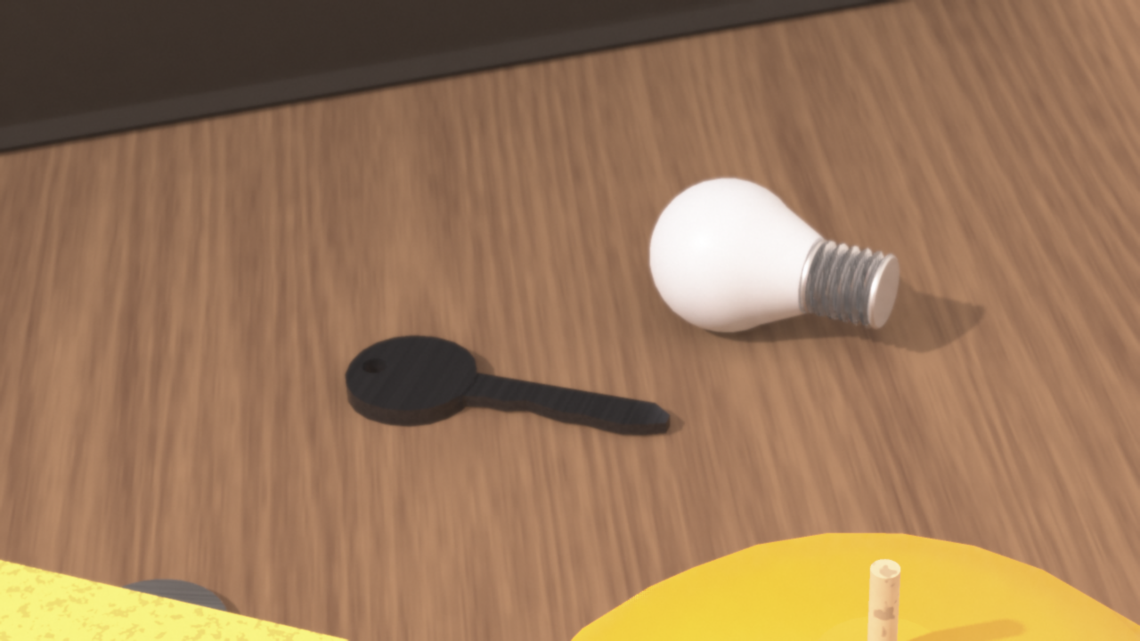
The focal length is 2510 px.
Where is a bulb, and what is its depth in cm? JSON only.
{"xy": [761, 263], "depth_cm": 37.8}
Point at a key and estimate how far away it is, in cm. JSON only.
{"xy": [454, 384], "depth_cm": 37.8}
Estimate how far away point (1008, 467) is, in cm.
36.1
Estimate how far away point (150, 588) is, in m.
0.342
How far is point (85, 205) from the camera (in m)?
0.432
